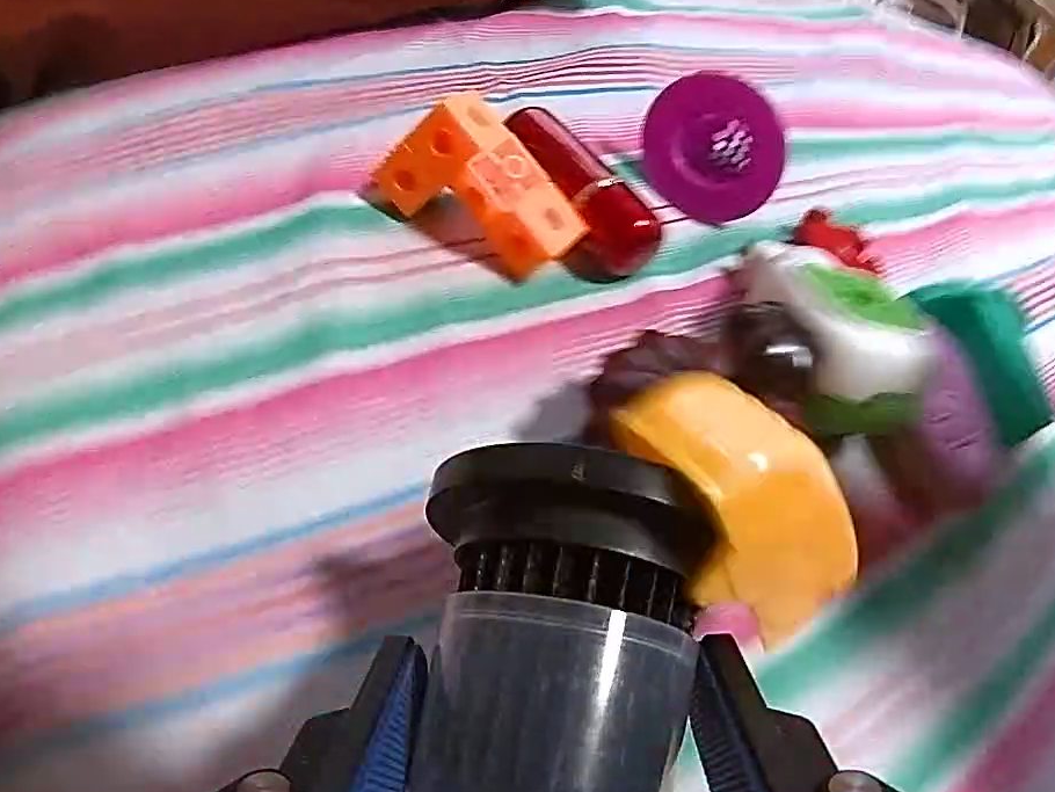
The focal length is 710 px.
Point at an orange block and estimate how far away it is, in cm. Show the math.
Location: (516, 204)
Endpoints: (482, 227), (552, 183)
Apparent size = √((552 - 482)² + (227 - 183)²) = 83 px
Real size ≈ 2.6 cm
Distance = focal length · real size / apparent size = 710 · 2.6 / 83 = 22.2 cm
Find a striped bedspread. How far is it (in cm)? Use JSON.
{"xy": [137, 398], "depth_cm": 16.7}
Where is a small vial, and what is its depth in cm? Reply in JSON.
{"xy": [626, 230], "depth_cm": 21.8}
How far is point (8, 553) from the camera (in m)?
0.14
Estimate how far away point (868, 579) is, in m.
0.19
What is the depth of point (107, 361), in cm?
16.9
